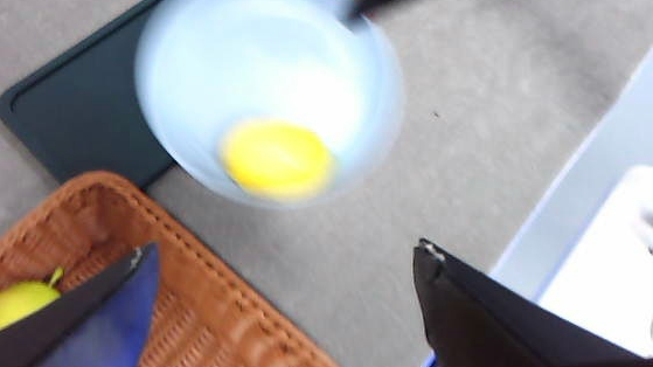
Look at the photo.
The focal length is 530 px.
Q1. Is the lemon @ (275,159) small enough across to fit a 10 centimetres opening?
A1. Yes

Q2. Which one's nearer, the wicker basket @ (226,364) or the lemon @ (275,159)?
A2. lemon

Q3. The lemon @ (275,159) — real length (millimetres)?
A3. 73

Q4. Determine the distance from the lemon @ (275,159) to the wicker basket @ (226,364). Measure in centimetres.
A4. 19.2

